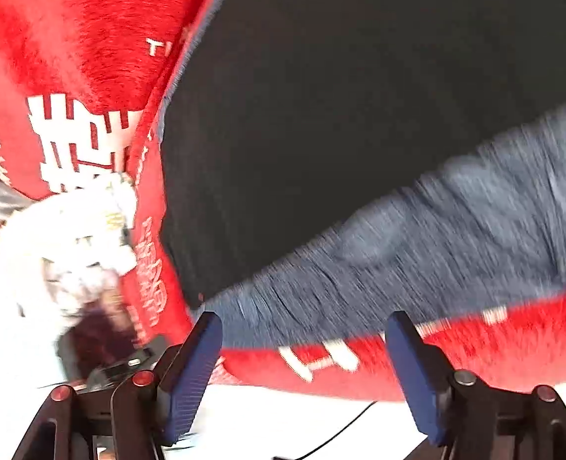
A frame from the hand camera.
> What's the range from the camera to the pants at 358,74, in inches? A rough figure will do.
4
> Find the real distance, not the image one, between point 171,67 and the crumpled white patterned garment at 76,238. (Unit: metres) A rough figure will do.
0.52
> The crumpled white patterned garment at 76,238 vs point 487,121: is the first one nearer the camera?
nope
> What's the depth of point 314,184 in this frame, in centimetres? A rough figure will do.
14
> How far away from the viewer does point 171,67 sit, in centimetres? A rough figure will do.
43
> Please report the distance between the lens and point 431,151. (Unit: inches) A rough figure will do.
4
